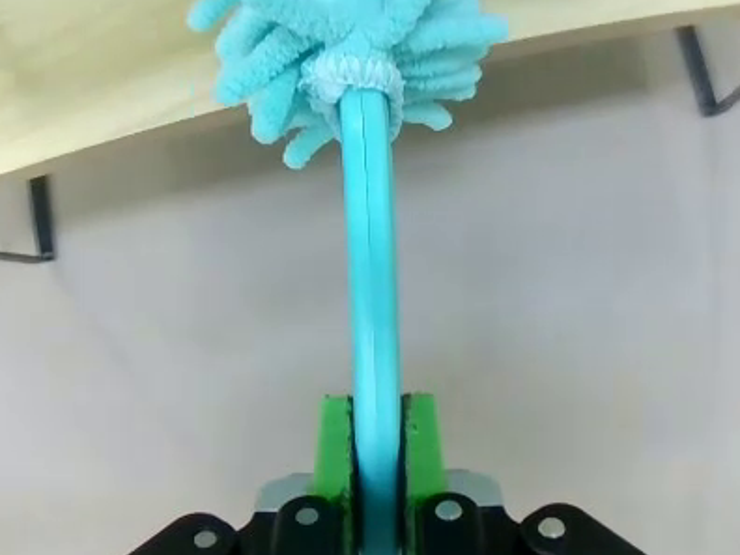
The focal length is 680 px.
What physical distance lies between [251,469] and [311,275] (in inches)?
4.53

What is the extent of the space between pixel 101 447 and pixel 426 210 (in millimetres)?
238

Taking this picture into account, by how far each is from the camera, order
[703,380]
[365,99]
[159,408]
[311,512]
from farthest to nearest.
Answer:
[159,408] → [703,380] → [365,99] → [311,512]

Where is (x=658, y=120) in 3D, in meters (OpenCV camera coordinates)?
(0.160, -0.084, 0.341)

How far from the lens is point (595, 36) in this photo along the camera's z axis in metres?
0.195

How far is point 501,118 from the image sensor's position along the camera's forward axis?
0.352 m

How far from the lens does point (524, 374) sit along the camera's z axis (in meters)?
0.349

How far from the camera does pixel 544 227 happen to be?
0.349m

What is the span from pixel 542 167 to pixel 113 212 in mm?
247

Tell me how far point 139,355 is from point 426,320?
0.546ft

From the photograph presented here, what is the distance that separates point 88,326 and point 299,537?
1.047ft

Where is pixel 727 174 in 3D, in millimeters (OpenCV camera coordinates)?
(200, -54, 336)

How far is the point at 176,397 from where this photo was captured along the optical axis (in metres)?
0.371

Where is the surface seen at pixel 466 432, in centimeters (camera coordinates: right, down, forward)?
(5.2, 8.3, 35.2)

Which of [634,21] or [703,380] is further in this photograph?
[703,380]

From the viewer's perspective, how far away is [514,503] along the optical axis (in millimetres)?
348

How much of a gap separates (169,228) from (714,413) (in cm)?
32.6

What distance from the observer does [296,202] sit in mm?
365

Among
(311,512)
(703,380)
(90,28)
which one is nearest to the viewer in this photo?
(311,512)

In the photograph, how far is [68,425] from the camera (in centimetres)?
37.9

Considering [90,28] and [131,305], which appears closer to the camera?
[90,28]

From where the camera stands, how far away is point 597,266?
13.59 inches

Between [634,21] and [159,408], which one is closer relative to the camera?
[634,21]
